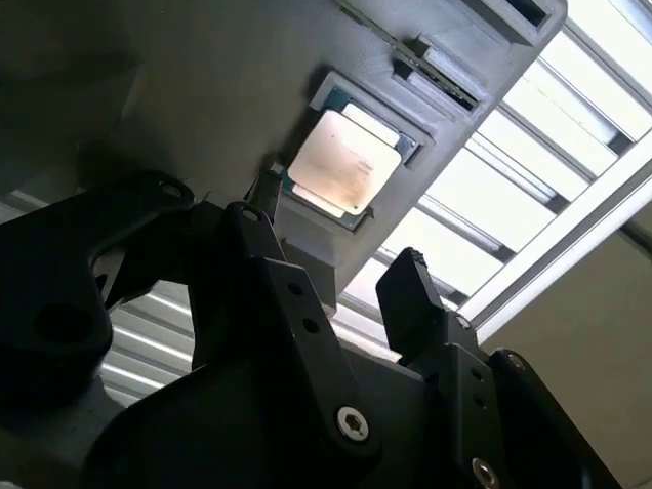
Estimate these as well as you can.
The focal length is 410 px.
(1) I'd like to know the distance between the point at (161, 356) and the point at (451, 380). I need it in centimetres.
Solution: I'd say 24.1 cm.
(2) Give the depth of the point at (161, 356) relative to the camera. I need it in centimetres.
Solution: The depth is 27.9 cm.
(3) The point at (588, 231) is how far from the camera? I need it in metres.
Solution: Approximately 0.232 m.
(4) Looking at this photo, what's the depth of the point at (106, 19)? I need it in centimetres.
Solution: 16.4 cm.
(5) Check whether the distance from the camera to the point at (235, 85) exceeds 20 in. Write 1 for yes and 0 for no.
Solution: 0
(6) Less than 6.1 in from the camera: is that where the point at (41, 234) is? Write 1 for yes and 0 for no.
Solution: 1
